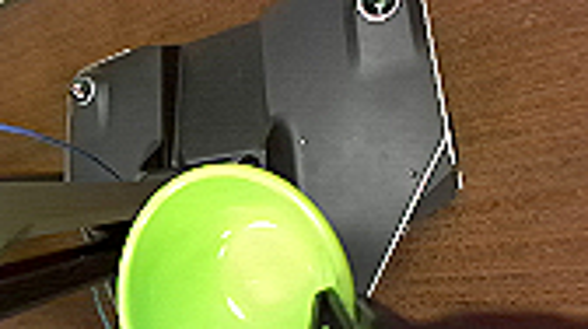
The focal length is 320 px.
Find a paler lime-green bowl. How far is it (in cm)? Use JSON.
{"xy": [232, 253], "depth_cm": 17.7}
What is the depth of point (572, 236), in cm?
54.4
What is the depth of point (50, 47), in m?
0.991
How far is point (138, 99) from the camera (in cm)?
55.2
